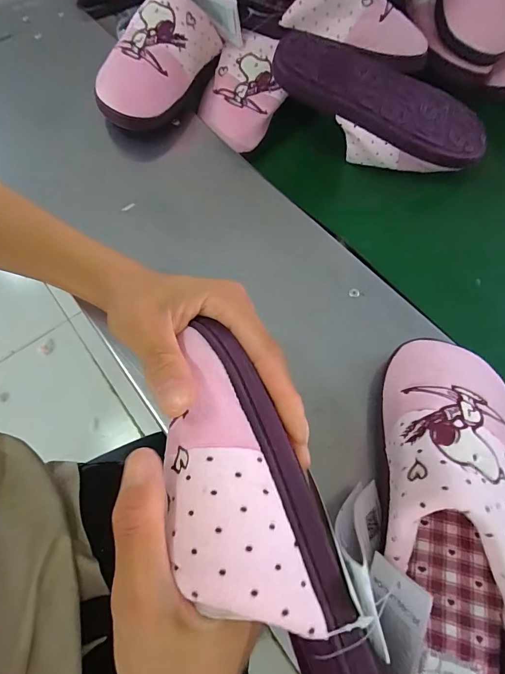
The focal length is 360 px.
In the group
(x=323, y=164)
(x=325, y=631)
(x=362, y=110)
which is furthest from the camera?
(x=323, y=164)

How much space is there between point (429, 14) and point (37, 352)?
116.3 centimetres

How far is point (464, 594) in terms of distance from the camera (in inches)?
8.38

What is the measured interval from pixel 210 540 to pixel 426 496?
113 millimetres

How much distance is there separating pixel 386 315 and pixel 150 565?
266mm

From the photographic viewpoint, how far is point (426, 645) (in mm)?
200

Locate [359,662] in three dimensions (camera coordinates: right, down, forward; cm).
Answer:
(4.4, 13.4, 14.8)

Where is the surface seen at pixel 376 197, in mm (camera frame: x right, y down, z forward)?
(159, -178, 456)

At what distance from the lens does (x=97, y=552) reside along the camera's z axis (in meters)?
0.345

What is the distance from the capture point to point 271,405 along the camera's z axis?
0.188 m

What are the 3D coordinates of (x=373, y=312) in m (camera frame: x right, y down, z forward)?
(0.111, -0.022, 0.327)

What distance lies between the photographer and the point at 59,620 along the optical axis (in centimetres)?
30.5

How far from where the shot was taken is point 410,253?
48.8 centimetres

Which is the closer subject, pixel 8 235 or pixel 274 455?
pixel 274 455

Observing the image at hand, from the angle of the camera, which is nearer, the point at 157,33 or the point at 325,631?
the point at 325,631

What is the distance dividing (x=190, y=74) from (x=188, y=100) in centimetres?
2.7

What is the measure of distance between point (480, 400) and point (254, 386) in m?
0.159

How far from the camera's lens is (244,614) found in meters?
0.144

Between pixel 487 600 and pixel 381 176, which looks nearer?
pixel 487 600

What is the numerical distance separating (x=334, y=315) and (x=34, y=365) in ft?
3.392

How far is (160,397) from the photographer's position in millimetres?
170

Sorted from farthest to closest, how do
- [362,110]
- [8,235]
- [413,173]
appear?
[413,173], [362,110], [8,235]

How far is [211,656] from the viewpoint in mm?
148
